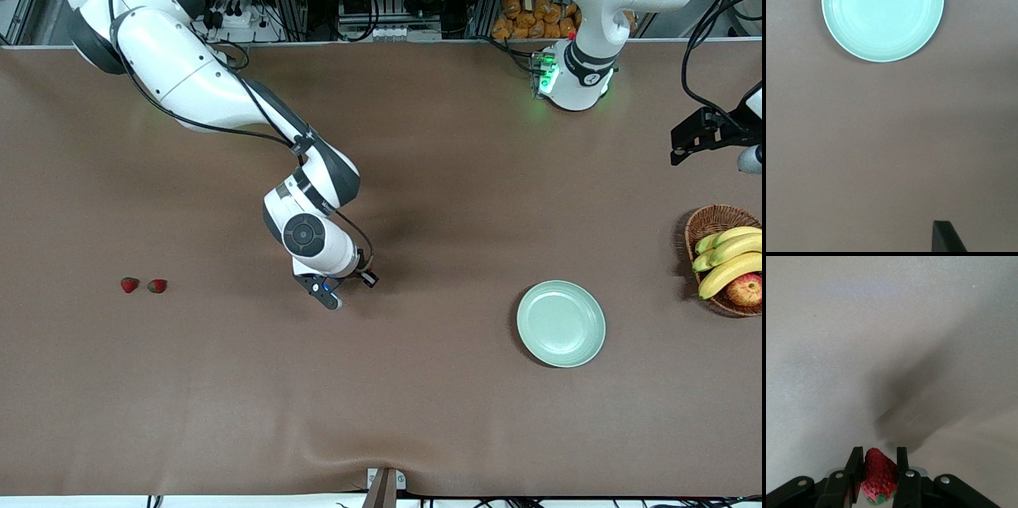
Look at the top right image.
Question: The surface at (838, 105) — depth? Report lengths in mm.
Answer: 614 millimetres

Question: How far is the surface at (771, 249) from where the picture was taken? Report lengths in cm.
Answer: 67.7 centimetres

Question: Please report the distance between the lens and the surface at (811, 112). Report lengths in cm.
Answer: 61.4 centimetres

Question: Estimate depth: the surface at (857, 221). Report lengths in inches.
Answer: 26.6 inches

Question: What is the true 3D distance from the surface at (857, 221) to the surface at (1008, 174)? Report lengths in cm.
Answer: 29.9 centimetres

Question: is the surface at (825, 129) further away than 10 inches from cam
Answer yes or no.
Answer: yes

